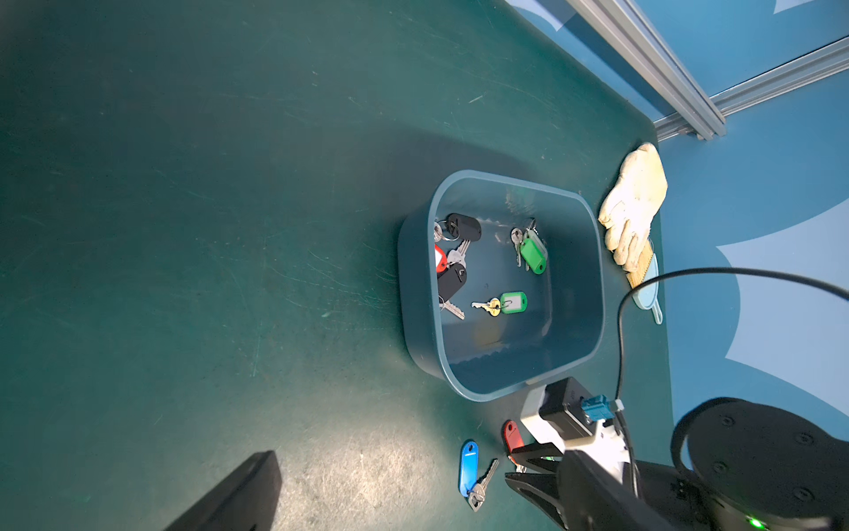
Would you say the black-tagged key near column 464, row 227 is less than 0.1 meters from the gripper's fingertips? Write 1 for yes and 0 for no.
0
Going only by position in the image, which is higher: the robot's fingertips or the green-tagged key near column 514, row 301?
the green-tagged key near column 514, row 301
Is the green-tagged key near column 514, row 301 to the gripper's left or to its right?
right
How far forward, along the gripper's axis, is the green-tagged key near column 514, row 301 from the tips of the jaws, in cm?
roughly 22.7 centimeters
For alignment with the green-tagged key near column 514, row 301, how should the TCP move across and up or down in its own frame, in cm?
10.7 centimeters right and 8.5 centimeters down
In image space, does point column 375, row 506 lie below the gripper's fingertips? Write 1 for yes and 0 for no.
1
